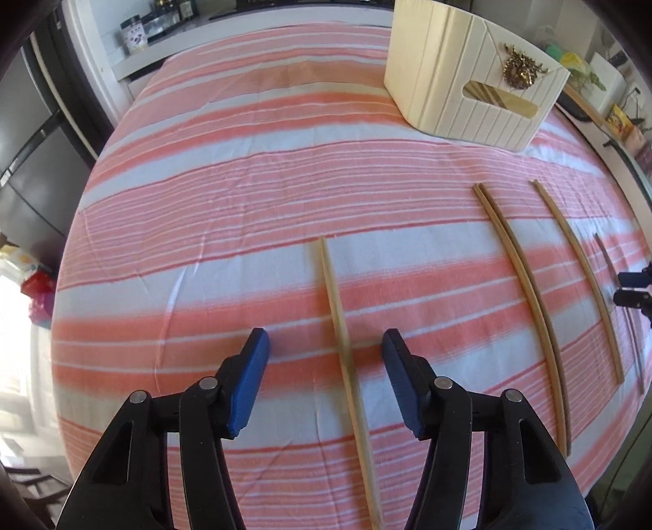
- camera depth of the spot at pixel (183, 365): 113 mm
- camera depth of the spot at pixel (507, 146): 187 mm
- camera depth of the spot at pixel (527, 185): 172 mm
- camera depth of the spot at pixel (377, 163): 168 mm
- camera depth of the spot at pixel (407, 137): 183 mm
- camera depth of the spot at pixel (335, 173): 163 mm
